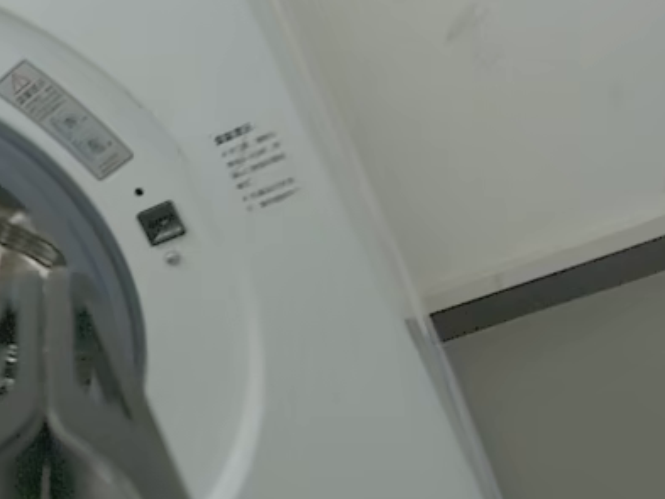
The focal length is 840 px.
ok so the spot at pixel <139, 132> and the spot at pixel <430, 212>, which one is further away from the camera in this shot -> The spot at pixel <430, 212>.
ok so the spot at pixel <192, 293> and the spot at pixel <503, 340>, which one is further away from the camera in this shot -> The spot at pixel <503, 340>.
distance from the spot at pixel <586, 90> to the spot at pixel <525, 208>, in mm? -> 149 mm.
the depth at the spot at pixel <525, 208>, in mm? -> 1132 mm.
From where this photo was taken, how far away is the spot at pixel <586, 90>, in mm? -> 1075 mm.
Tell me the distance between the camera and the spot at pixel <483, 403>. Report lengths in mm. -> 1059 mm.
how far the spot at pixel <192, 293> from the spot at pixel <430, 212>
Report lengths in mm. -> 666 mm.
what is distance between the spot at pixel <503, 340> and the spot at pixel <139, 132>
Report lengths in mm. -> 785 mm.
